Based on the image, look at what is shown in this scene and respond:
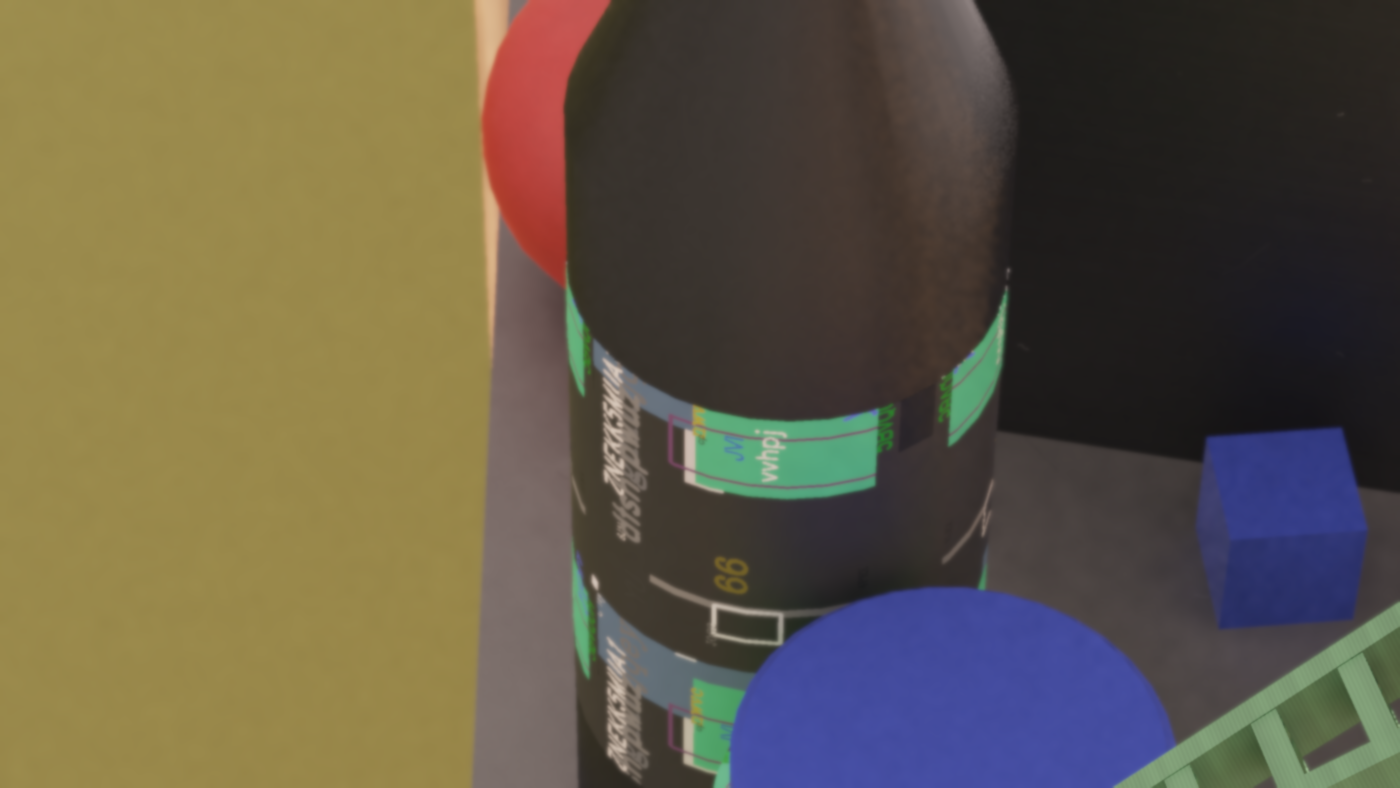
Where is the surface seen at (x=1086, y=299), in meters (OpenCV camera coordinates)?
(0.078, -0.019, 0.970)

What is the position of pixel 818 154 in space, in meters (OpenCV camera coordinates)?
(0.019, -0.038, 0.767)

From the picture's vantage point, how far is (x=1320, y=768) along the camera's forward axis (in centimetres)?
50.9

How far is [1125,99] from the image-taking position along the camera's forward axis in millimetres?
928

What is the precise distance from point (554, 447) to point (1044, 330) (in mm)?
105

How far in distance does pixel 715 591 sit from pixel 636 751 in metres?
0.06

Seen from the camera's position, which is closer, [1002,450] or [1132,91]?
[1132,91]

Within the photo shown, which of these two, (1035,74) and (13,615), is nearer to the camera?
(1035,74)

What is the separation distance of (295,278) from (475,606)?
20.7 cm

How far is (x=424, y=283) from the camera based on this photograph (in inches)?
83.25

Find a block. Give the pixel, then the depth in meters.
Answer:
(1280, 528), 0.949 meters

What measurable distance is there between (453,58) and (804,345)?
1438 mm

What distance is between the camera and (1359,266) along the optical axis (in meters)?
0.95

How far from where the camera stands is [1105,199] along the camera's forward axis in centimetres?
94.8

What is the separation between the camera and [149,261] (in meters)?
2.12

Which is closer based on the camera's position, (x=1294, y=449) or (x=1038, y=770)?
(x=1038, y=770)

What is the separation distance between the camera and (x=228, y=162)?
216.5 cm

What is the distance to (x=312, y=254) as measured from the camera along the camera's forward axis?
6.976ft
